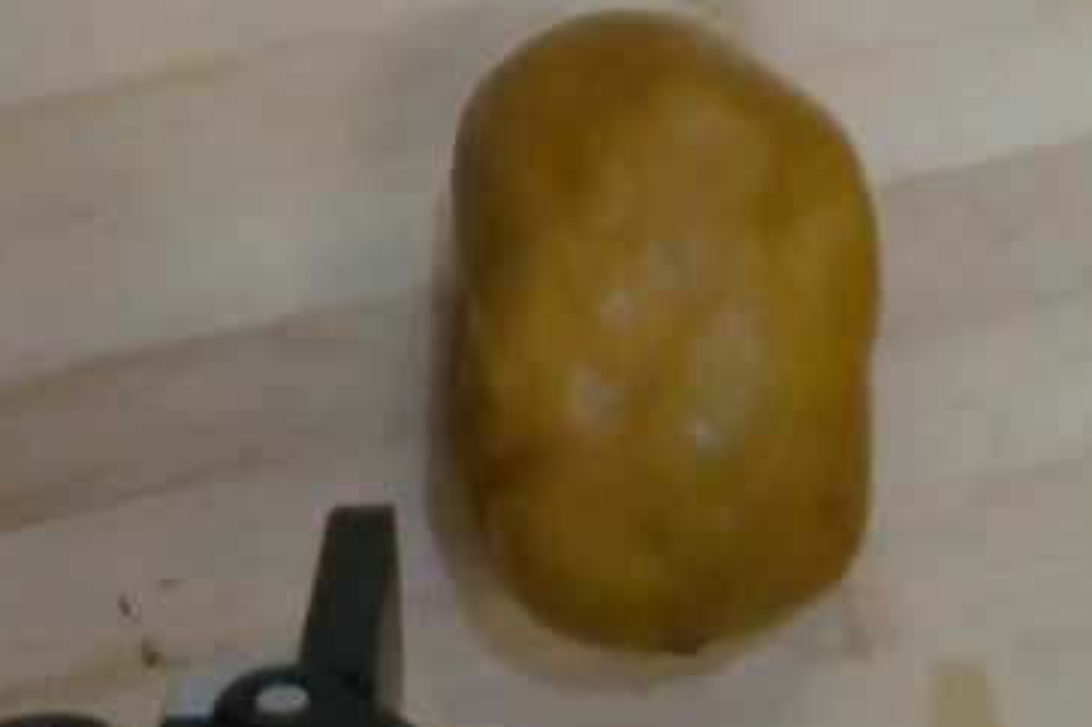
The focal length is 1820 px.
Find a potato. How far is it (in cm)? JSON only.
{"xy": [659, 330], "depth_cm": 23.4}
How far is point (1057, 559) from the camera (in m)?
0.273
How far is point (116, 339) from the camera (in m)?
0.293
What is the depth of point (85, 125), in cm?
30.6
